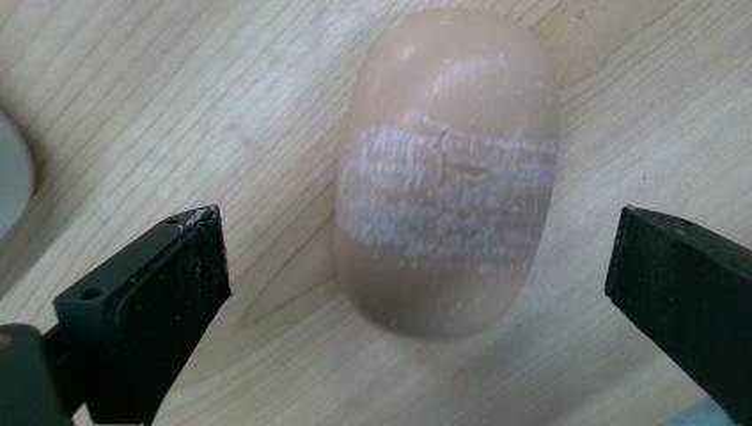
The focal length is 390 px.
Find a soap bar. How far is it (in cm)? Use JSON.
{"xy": [447, 160], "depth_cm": 8.9}
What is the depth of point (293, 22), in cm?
11.0
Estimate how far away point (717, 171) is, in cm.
11.5
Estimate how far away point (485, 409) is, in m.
0.136
